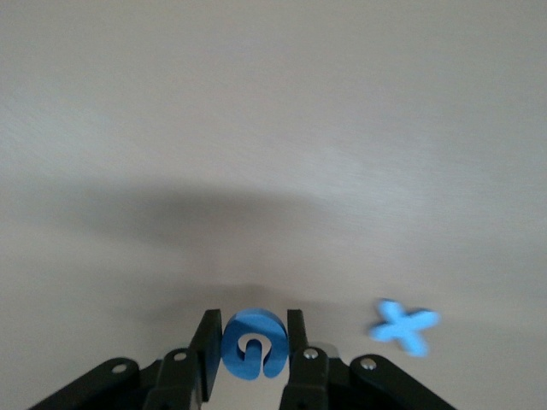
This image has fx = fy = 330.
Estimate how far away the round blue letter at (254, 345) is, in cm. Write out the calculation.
True size ≈ 2.9 cm
Edge pixels: (254, 308), (254, 378)
Apparent size = 378 - 308 = 70 px
Depth = focal length × true size / apparent size = 330 × 2.9 / 70 = 13.7 cm
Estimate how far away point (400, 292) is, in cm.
19.9
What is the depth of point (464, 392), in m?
0.200
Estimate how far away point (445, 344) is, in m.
0.199
